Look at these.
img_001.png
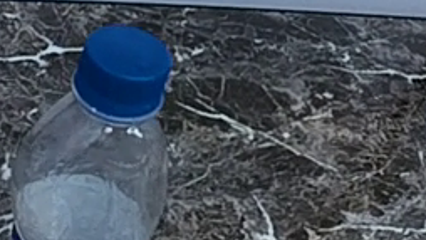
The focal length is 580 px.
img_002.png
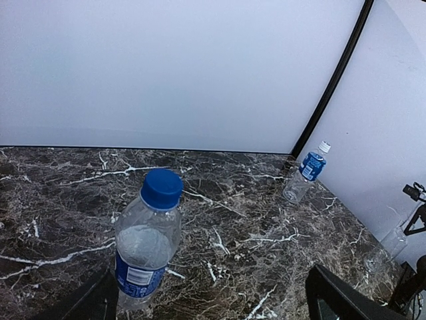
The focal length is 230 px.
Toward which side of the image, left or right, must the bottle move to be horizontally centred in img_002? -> right
